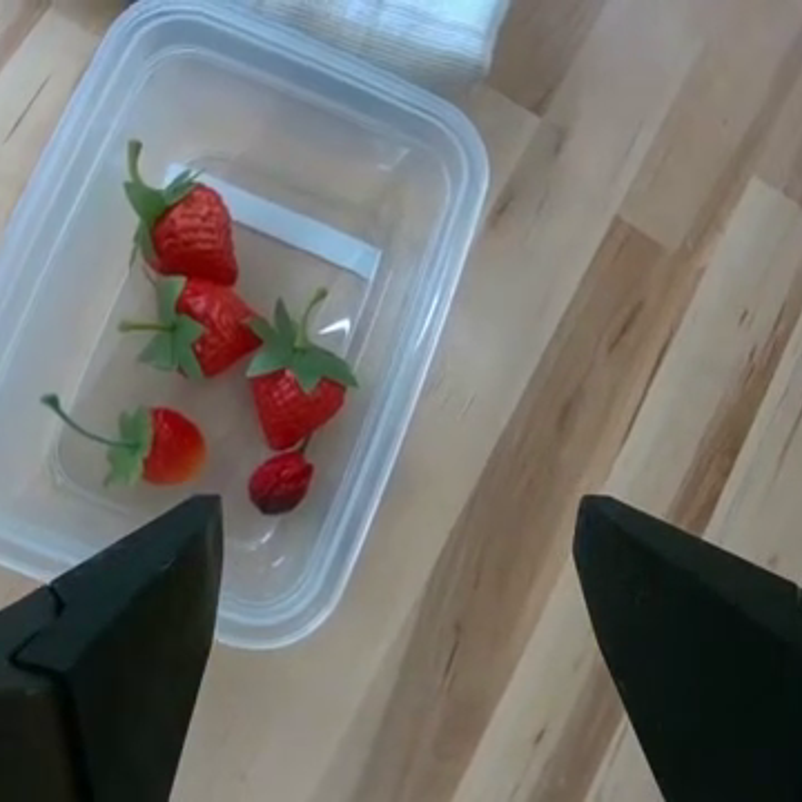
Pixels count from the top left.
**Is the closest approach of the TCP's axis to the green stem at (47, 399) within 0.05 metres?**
no

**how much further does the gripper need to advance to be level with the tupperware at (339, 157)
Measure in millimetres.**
192 millimetres ahead.

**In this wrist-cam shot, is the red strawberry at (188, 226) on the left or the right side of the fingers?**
Left, judging by the image.

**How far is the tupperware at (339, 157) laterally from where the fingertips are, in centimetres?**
That's 1.4 centimetres to the left.

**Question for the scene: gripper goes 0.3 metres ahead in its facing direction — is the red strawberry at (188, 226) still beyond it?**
no

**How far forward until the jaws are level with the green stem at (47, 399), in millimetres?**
131 millimetres forward.

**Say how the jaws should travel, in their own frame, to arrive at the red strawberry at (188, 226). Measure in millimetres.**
It's 61 millimetres to the left, 31 millimetres up and 137 millimetres forward in the gripper's frame.

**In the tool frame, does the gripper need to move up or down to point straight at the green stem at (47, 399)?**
To aim directly at the green stem at (47, 399), the end effector must shift, in its own frame, down.

